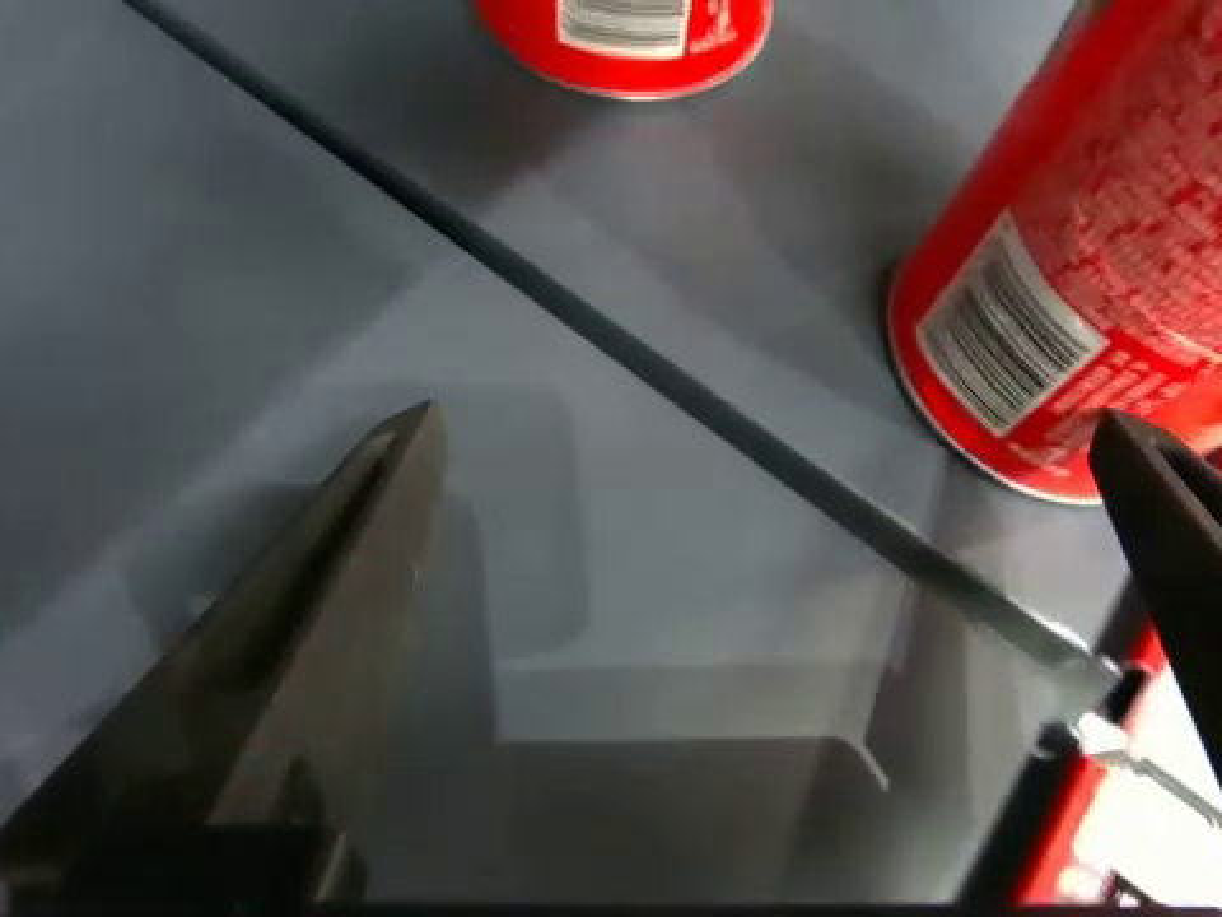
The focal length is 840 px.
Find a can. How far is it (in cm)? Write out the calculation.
Pixel: (625, 49)
Opposite edges: (507, 49), (759, 49)
Apparent size = 759 - 507 = 252 px
Real size ≈ 5.3 cm
Depth = focal length * real size / apparent size = 840 * 5.3 / 252 = 17.7 cm
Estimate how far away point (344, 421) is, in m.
0.14
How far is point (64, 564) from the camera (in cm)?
12.6
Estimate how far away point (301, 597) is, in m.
0.09
